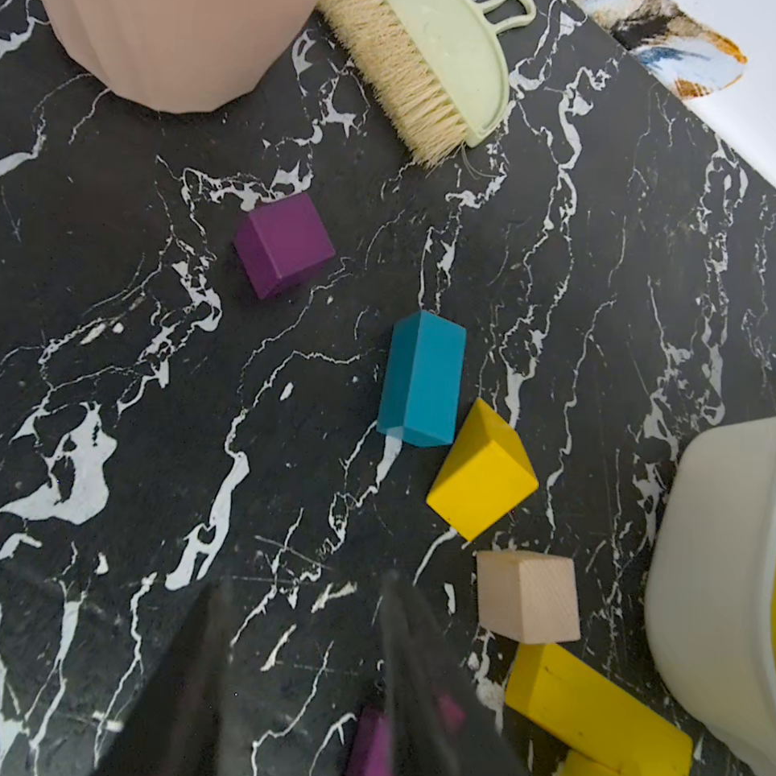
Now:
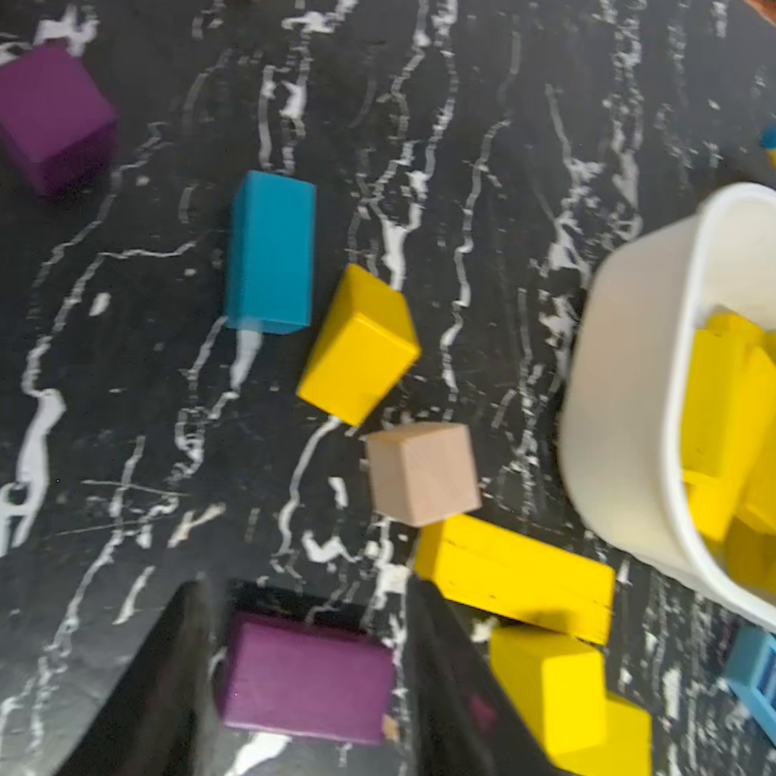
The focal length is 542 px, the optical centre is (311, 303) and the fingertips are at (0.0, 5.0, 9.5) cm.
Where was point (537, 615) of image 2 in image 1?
[619, 766]
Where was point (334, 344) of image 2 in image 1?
[465, 465]
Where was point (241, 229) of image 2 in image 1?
[405, 355]
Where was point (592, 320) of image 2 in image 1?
[679, 492]
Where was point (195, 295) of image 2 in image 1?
[356, 398]
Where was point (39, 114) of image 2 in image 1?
[286, 244]
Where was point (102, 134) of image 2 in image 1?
[321, 264]
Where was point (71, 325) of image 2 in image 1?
[263, 404]
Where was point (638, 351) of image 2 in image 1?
[730, 528]
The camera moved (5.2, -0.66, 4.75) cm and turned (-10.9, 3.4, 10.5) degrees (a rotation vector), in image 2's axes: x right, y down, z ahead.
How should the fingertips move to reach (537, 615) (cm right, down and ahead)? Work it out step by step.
Match in image 1: (619, 766)
Lens distortion: small
Corrected for the turn = (619, 766) rotated by (10.9, -3.4, -10.5) degrees = (604, 552)
Disparity in x = 604 - 537 = 67 px
Pixels from centre = 604 - 311 = 293 px
Depth = (focal length × move right - pixels from centre × move ahead) / disparity = (542 × 5.2 - 293 × 4.75) / 67 = (2818.4 - 1391.75) / 67 = 1426.65 / 67 = 21.3 cm
Right of the camera ≈ 8.9 cm
Down from the camera ≈ 11.5 cm
Offset = (right, down, depth) - fingertips = (8.9, 11.5, 21.3) - (0.0, 5.0, 9.5) = (8.9, 6.5, 11.8) cm
Would closing now pinch that exact spot? no
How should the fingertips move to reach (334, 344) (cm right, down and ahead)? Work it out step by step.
Match in image 1: (465, 465)
Lens distortion: small
Corrected for the turn = (465, 465) rotated by (10.9, -3.4, -10.5) degrees = (443, 330)
Disparity in x = 443 - 334 = 109 px
Pixels from centre = 443 - 311 = 132 px
Depth = (focal length × move right - pixels from centre × move ahead) / disparity = (542 × 5.2 - 132 × 4.75) / 109 = (2818.4 - 627) / 109 = 2191.4 / 109 = 20.1 cm
Right of the camera = (x - centre x) × depth / focal length = (334 - 311) × 20.1 / 542 = 0.9 cm
Down from the camera = (y - centre y) × depth / focal length = (344 - 303) × 20.1 / 542 = 1.5 cm
Offset = (right, down, depth) - fingertips = (0.9, 1.5, 20.1) - (0.0, 5.0, 9.5) = (0.9, -3.5, 10.6) cm
Would closing now pinch that exact spot? no
